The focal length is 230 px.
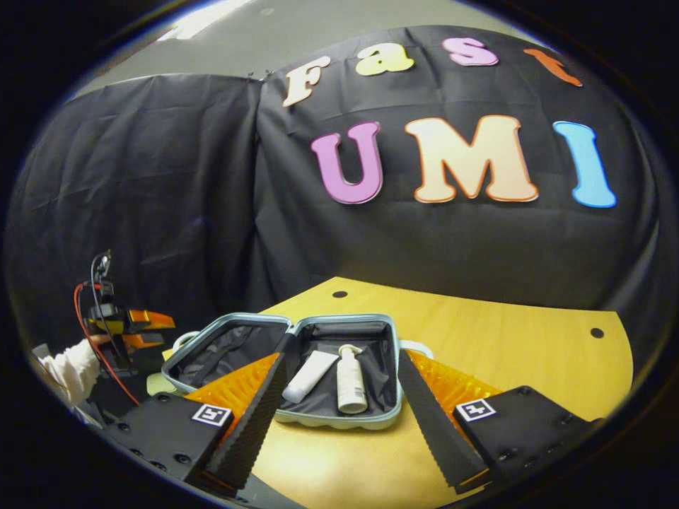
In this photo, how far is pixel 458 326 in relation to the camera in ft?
1.593

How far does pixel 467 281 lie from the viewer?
59.4cm

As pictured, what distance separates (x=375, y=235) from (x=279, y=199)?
0.477 m

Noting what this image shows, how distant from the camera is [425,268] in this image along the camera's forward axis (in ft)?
2.194

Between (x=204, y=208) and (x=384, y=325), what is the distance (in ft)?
2.803

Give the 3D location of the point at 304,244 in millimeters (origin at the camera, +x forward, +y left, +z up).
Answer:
(939, 147, 49)

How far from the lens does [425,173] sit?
0.593 metres

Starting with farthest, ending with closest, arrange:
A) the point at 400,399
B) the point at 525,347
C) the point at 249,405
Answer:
the point at 525,347, the point at 400,399, the point at 249,405

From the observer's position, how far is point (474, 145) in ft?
1.620

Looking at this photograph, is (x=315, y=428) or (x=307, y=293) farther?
(x=307, y=293)

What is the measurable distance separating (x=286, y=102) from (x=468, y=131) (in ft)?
2.716

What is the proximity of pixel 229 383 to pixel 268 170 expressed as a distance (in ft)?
3.311

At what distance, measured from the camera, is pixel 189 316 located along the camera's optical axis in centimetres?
81.7

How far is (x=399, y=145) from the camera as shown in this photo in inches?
24.31

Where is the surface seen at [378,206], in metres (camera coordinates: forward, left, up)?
(0.704, -0.123, 0.177)

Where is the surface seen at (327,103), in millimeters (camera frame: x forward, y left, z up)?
(726, 50, 699)

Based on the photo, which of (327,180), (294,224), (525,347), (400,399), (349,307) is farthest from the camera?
(294,224)

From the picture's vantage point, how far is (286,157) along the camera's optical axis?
0.858 metres

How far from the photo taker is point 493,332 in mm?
424

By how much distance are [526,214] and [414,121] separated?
0.462 metres

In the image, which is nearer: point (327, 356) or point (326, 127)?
point (327, 356)

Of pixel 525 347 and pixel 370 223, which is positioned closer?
pixel 525 347

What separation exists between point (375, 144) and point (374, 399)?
29.66 inches
